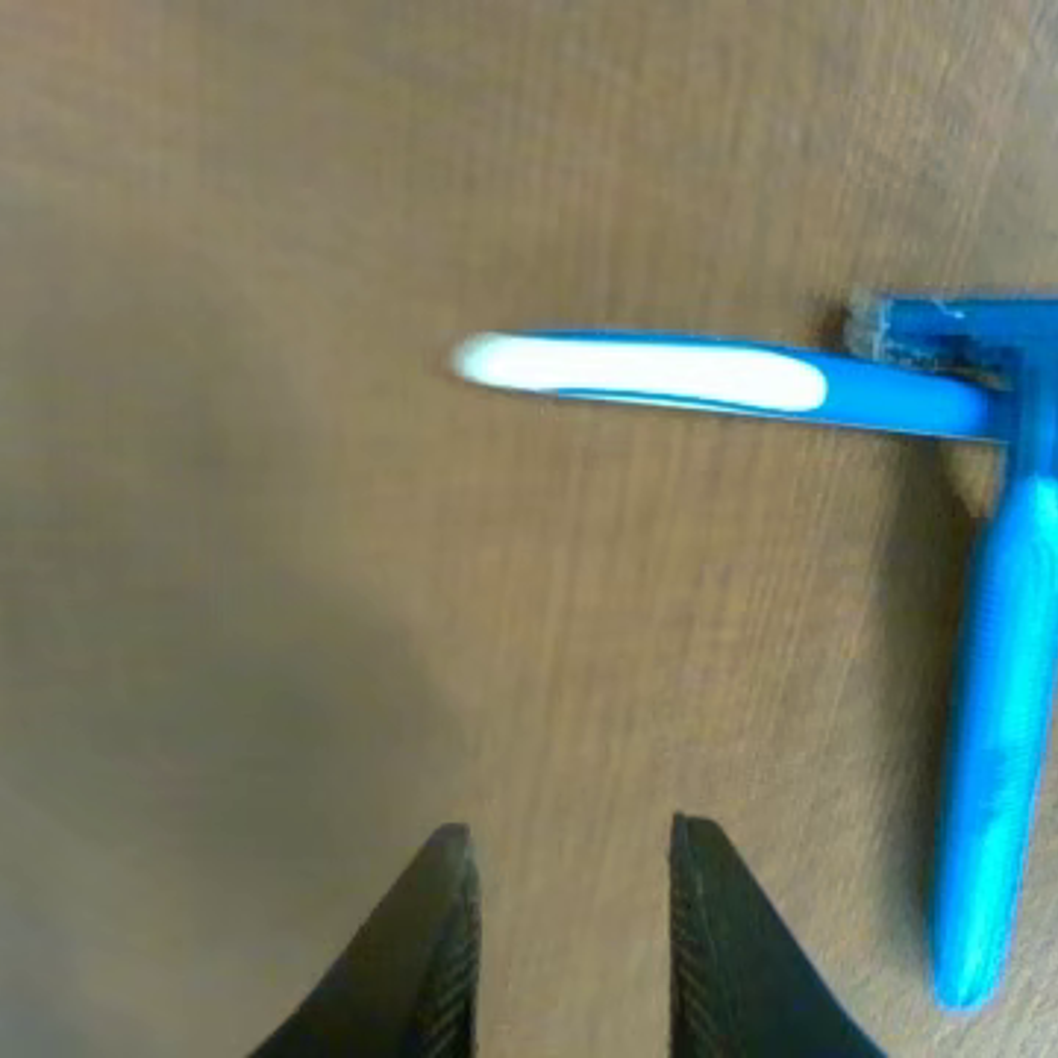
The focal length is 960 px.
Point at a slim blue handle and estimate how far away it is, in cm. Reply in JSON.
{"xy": [1012, 618], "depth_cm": 12.8}
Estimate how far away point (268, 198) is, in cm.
15.9
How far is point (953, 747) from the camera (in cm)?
14.1
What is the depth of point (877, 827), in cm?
16.1
